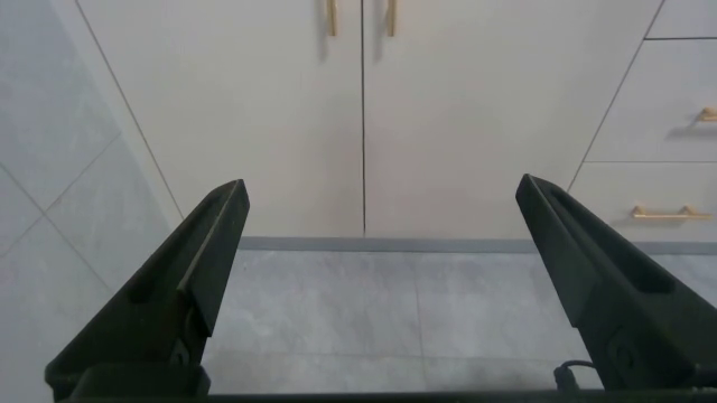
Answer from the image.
The cabinet doors at (471,111) lies at roughly 58 centimetres from the camera.
Point (704,225) sits 78 centimetres from the camera.
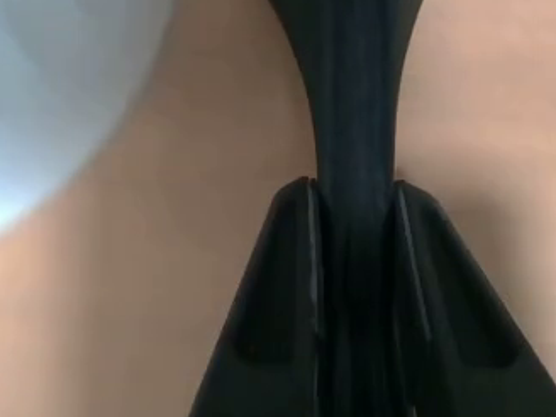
Point (295,156) lies at roughly 14 centimetres from the camera.
Point (34,209) sits 14 centimetres from the camera.
